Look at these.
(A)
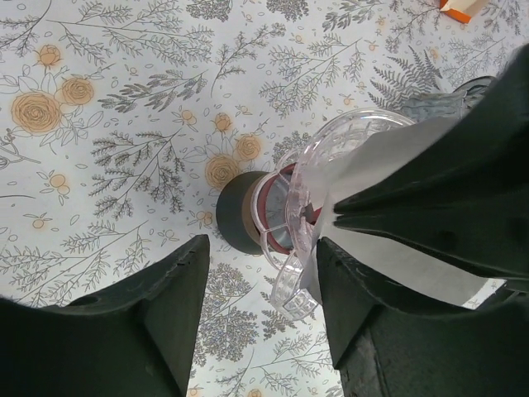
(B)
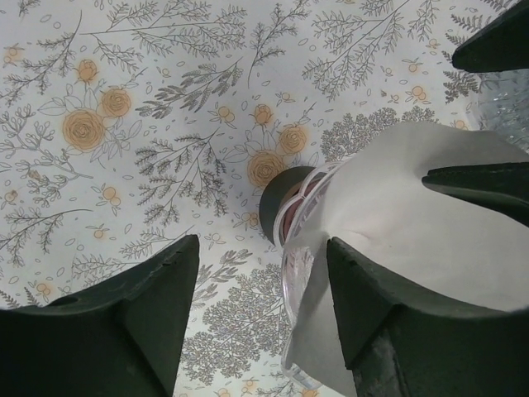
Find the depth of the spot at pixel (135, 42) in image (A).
The estimated depth of the spot at pixel (135, 42) in image (A) from the camera is 32.7 cm.
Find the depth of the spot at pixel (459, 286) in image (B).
The camera is separated from the spot at pixel (459, 286) in image (B) by 15.1 cm.
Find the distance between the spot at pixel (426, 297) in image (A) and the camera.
The spot at pixel (426, 297) in image (A) lies at roughly 8.0 cm from the camera.
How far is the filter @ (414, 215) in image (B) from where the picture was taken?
The distance between the camera and the filter @ (414, 215) in image (B) comes out to 15.4 cm.
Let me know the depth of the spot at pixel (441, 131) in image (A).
By my estimate, the spot at pixel (441, 131) in image (A) is 15.6 cm from the camera.
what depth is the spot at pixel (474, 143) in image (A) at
The spot at pixel (474, 143) in image (A) has a depth from the camera of 9.7 cm.
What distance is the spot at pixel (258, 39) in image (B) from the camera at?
The depth of the spot at pixel (258, 39) in image (B) is 31.7 cm.
